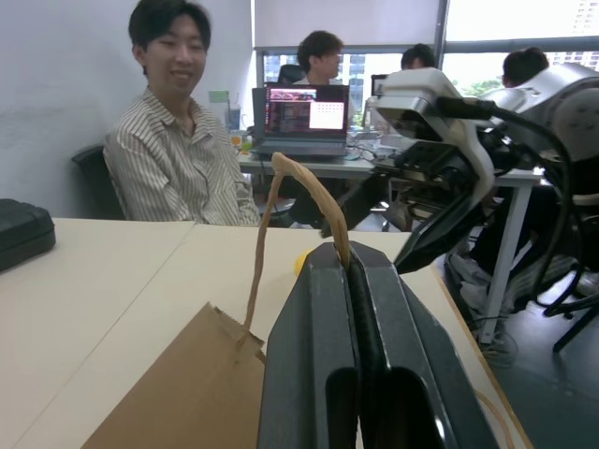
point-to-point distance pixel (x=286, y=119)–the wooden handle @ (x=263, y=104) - Not visible
